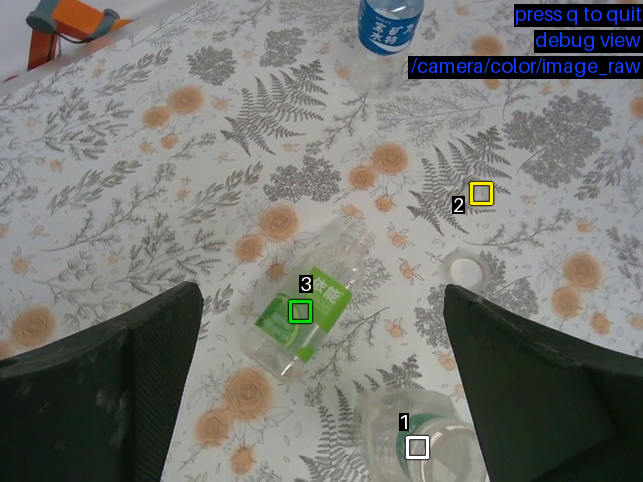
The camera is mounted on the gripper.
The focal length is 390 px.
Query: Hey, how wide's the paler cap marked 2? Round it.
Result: approximately 4 cm
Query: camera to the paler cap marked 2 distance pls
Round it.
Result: approximately 44 cm
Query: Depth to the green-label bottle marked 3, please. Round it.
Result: approximately 34 cm
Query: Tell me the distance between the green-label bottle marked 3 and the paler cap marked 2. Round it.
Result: approximately 25 cm
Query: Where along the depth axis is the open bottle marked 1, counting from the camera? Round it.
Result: approximately 19 cm
